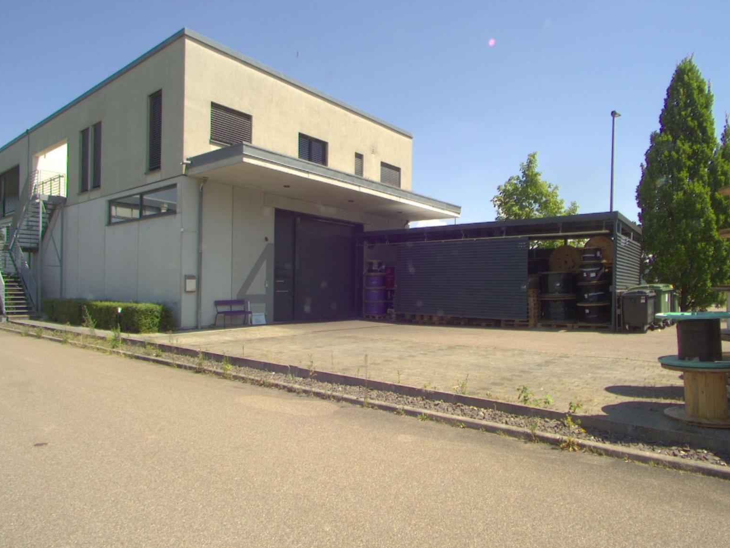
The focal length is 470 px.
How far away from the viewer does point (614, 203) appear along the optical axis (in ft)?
64.2

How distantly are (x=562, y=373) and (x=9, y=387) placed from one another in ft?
29.3

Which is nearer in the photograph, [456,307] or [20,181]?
[456,307]

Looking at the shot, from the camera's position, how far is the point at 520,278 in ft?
52.4

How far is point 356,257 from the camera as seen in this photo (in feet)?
69.8

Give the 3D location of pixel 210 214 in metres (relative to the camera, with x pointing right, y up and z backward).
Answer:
(-5.10, 1.90, -15.60)

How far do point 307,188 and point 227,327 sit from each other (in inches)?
209

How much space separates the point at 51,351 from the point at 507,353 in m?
10.9

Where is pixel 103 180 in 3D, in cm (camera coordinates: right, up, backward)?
(-1052, 360, -1902)

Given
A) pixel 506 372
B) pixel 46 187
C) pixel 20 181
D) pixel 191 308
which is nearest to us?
pixel 506 372

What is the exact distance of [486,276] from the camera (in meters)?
16.8

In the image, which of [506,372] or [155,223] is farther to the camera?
[155,223]

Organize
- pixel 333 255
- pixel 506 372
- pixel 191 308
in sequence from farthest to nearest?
pixel 333 255 → pixel 191 308 → pixel 506 372

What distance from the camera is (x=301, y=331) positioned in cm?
1481

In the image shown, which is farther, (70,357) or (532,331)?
(532,331)

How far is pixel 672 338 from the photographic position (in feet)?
40.6

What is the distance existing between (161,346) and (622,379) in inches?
378

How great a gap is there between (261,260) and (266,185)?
2648 mm

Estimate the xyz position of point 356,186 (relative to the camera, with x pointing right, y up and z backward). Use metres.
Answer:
(-0.28, 2.96, -16.59)

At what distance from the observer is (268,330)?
1495 centimetres

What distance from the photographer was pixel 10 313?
69.0ft

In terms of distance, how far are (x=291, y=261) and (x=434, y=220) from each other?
26.4 feet

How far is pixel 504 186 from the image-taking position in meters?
24.6
